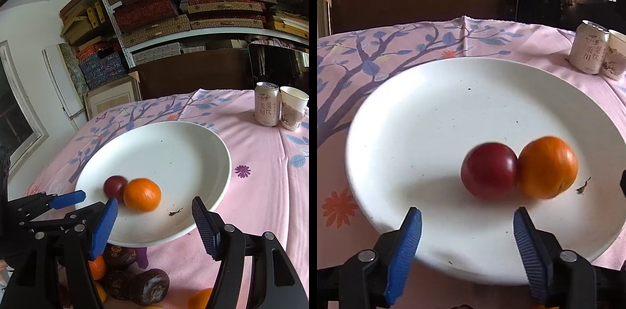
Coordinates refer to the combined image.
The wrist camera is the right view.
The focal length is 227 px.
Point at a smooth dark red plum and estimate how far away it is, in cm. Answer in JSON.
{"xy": [489, 169], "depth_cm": 14.2}
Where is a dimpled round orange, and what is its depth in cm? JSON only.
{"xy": [548, 167], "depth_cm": 14.2}
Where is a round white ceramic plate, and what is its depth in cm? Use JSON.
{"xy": [411, 121], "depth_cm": 21.8}
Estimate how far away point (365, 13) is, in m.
0.80
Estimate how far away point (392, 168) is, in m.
0.18
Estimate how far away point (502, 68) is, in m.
0.27
